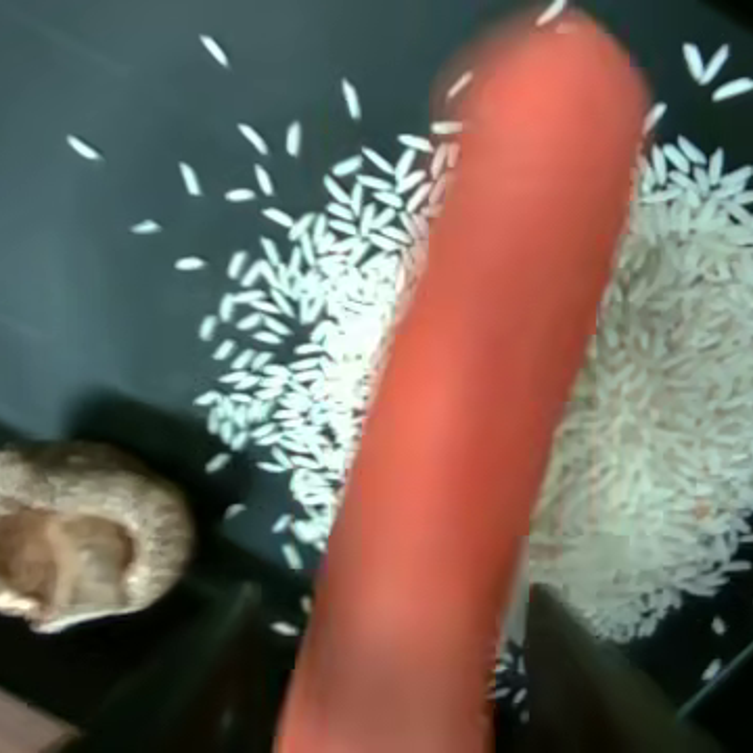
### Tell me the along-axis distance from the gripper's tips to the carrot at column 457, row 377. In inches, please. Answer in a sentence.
Along where the gripper points, the separation between its tips and the carrot at column 457, row 377 is 1.1 in.

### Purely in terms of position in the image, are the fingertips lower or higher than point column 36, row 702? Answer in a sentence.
The fingertips are higher in the image.

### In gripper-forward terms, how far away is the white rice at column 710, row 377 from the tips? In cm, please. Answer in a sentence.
The forward distance from the fingertips along the gripper's axis to the white rice at column 710, row 377 is 5.0 cm.

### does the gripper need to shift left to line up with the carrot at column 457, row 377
No

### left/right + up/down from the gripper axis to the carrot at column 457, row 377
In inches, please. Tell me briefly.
Move 0.4 in to the right and 0.9 in up.

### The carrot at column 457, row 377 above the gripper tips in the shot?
Yes.

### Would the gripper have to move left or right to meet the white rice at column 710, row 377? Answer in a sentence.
To center on the white rice at column 710, row 377, the arm must translate right.

